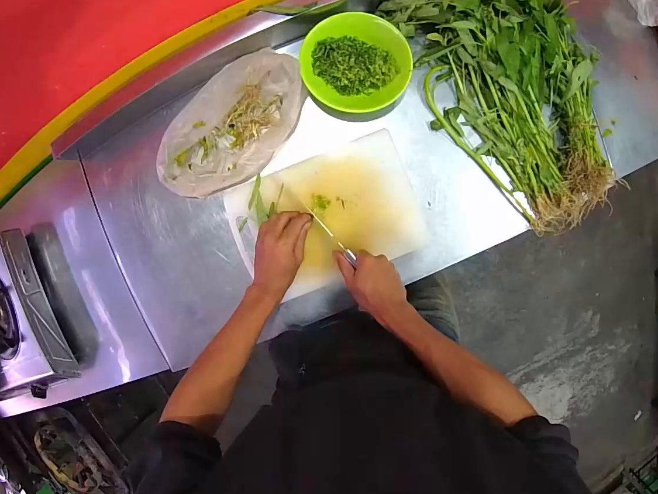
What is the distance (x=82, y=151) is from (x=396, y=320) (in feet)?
2.17

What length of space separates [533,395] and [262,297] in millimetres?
1748

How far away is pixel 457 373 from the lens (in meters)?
0.40

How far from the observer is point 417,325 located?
464 mm

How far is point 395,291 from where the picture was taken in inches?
19.66

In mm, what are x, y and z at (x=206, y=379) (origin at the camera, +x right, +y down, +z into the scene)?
(-150, 161, 399)

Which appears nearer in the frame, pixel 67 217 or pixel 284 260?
pixel 284 260

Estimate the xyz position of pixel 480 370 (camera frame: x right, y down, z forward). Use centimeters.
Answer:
(18.7, 15.3, 39.6)

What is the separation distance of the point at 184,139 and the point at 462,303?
126.6 centimetres

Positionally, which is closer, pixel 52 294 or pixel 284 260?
pixel 284 260

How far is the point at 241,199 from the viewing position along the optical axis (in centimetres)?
58.6

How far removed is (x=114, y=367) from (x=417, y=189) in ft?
2.27

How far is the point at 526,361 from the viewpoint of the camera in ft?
4.89

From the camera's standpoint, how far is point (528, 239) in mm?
1401

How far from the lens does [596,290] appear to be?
1.44 meters

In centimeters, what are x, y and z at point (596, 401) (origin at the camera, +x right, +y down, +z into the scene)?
(161.2, 94.1, 156.9)

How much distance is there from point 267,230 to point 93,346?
1.607ft

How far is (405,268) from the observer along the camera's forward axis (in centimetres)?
60.9

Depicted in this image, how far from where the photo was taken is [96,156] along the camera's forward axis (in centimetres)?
57.8

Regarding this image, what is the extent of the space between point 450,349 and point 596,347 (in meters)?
1.75
